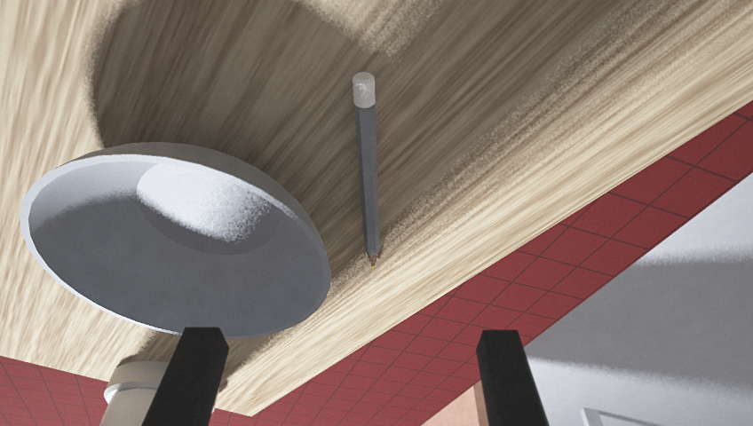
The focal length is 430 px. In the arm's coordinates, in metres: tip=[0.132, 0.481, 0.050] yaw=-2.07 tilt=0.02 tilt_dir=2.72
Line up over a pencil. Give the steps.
Pencil: pixel (368, 160)
Where the gripper would land: (361, 150)
Gap right in the picture ≈ 0.003 m
Gap up in the picture ≈ -0.005 m
Picture right, in the arm's axes = (cos(yaw), sin(yaw)) = (cos(-2.07), sin(-2.07)) = (-0.479, -0.878)
Picture up, in the arm's axes = (-sin(yaw), cos(yaw)) = (0.878, -0.479)
Move = gap right × picture right + gap up × picture up = 0.003 × (-0.479, -0.878) + (-0.005) × (0.878, -0.479) = (-0.006, 0.000) m
New position = tip + move = (0.132, 0.481) + (-0.006, 0.000) = (0.126, 0.481) m
Length of the move = √((-0.006)² + 0.000²) = 0.006 m
Lined up to begin with (within 0.02 m)? 0.006 < 0.02, so yes
